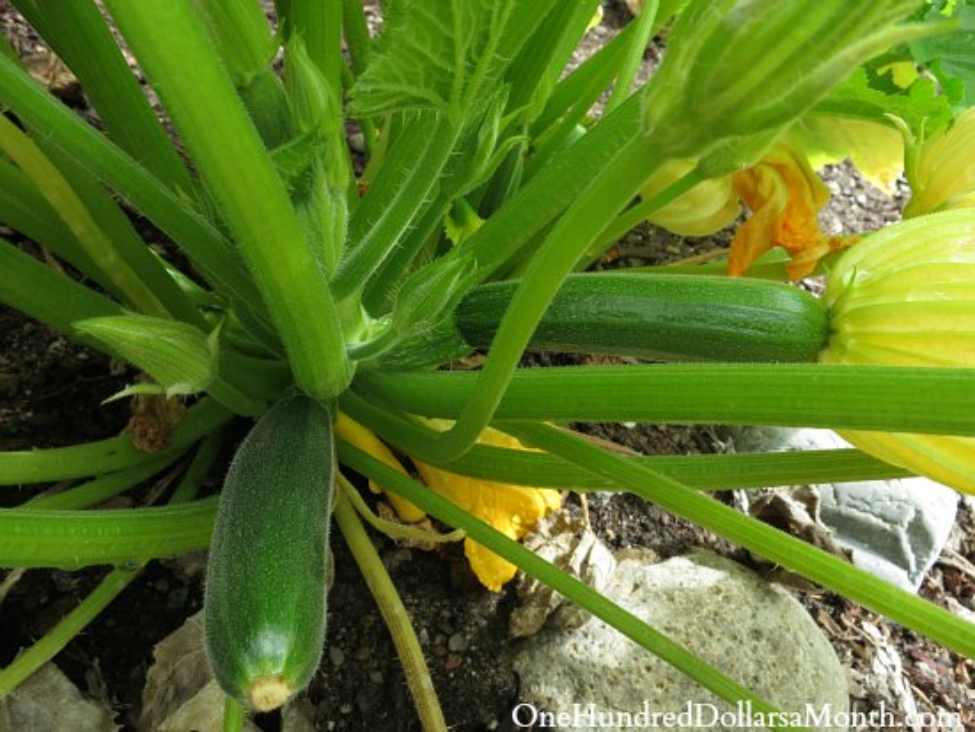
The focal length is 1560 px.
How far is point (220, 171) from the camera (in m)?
0.427
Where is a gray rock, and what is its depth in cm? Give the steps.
Location: (695, 622)
Edge pixels: (514, 665), (823, 637)
Size in pixels = sqrt((823 - 514)^2 + (665 - 637)^2) = 310 px
Real size ≈ 13.2 cm
Depth = focal length * real size / size in pixels = 1560 * 13.2 / 310 = 66.4 cm
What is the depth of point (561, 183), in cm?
54.7
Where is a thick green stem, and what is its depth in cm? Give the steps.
Location: (667, 467)
Edge pixels: (343, 408), (901, 477)
Size in pixels = sqrt((901 - 343)^2 + (477 - 408)^2) = 562 px
Real size ≈ 20.7 cm
Depth = focal length * real size / size in pixels = 1560 * 20.7 / 562 = 57.5 cm
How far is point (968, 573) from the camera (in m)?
0.791
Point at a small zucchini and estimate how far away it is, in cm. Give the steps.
Location: (663, 319)
Edge pixels: (458, 312), (826, 323)
Size in pixels = sqrt((826 - 458)^2 + (323 - 312)^2) = 368 px
Real size ≈ 12.5 cm
Depth = focal length * real size / size in pixels = 1560 * 12.5 / 368 = 53.0 cm
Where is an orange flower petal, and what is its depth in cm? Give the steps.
Location: (493, 509)
Edge pixels: (481, 435), (514, 573)
Size in pixels = sqrt((514 - 481)^2 + (573 - 435)^2) = 142 px
Real size ≈ 5.9 cm
Depth = focal length * real size / size in pixels = 1560 * 5.9 / 142 = 64.8 cm
